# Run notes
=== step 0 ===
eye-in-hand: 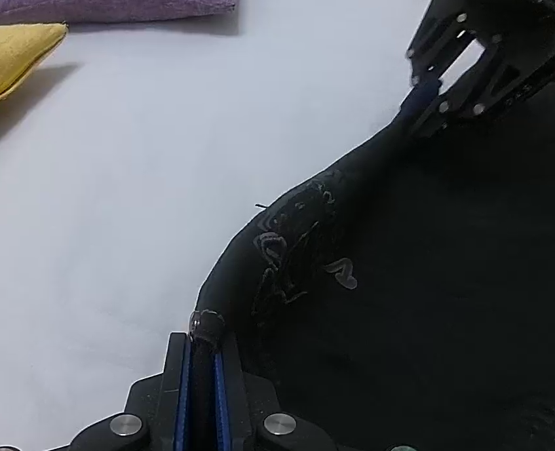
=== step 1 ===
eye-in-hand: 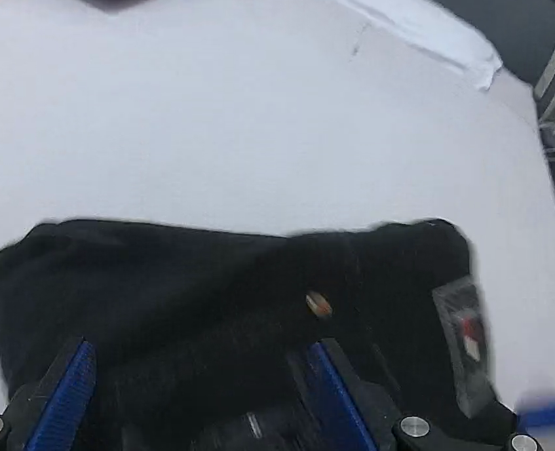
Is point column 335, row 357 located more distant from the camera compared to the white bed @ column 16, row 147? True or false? False.
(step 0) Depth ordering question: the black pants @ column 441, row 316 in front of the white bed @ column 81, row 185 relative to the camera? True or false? True.
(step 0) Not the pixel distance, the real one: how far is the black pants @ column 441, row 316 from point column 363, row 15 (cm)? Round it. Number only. 45
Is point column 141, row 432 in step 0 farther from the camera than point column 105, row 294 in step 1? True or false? False.
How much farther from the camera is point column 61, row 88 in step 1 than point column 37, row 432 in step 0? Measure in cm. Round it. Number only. 13
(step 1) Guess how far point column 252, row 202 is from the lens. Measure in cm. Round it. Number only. 27
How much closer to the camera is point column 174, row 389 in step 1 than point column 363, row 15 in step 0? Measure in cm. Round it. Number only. 38
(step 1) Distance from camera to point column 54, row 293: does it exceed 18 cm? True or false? False.
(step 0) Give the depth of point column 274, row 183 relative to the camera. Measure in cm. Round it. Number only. 28
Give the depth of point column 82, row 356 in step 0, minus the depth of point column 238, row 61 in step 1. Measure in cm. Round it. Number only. -26
